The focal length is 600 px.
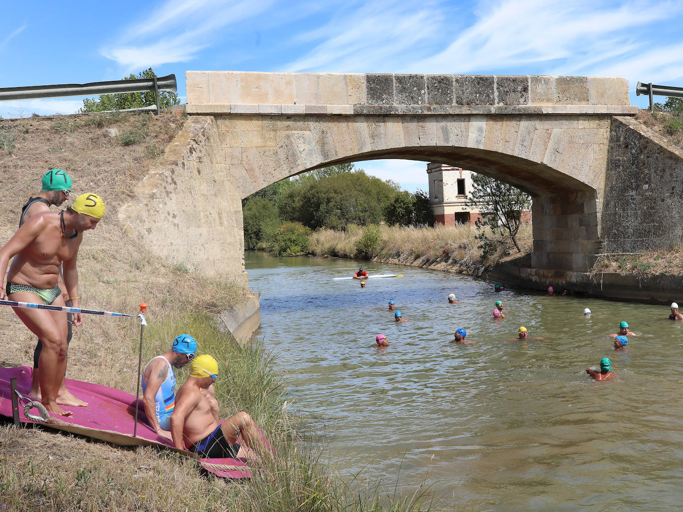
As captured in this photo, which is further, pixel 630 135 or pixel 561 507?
pixel 630 135

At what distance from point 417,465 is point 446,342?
5612 mm

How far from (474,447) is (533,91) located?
10.2m

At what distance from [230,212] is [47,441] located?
888cm

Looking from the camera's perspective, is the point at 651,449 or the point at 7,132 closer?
the point at 651,449

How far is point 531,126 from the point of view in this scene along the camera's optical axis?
44.3 feet

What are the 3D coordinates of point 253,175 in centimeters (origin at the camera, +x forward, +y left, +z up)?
(1221, 179, 163)

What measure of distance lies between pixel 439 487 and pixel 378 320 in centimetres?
875

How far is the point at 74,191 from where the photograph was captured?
405 inches

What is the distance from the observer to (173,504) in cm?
315

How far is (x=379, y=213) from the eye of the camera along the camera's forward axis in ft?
155

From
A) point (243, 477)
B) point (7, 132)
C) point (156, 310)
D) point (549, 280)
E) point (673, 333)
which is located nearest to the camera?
point (243, 477)

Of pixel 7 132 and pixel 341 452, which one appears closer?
pixel 341 452

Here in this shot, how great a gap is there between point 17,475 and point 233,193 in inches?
371

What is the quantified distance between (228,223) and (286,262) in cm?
2424

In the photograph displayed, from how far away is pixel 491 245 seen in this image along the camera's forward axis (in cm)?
2186

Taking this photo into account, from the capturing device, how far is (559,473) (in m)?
4.76

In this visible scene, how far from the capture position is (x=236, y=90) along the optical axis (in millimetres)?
11963

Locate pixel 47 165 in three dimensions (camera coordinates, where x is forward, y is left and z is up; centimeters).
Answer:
(1147, 558, 172)

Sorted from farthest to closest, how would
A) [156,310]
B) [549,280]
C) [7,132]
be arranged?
[549,280] → [7,132] → [156,310]

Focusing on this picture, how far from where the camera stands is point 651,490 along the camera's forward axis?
4428mm

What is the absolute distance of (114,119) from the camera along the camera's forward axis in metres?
13.0

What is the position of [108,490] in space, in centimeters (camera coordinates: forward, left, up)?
(307, 118, -120)
